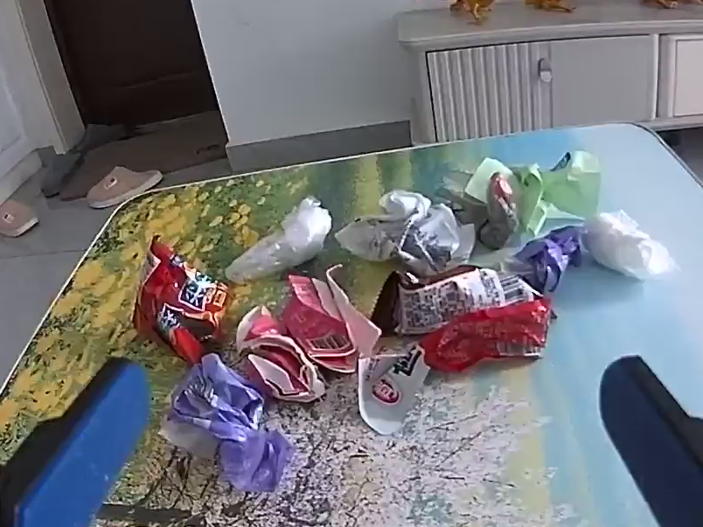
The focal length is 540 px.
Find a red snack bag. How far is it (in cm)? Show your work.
Location: (516, 329)
Endpoints: (422, 349), (548, 325)
Size in pixels = √((548 − 422)² + (349 − 325)²) = 128 px
Actual size ≈ 7.1 cm
Depth = focal length × actual size / size in pixels = 540 × 7.1 / 128 = 30.0 cm
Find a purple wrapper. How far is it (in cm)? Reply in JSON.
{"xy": [546, 259], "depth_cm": 32.2}
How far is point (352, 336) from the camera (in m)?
0.31
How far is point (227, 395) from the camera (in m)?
0.26
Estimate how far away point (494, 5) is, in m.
1.32
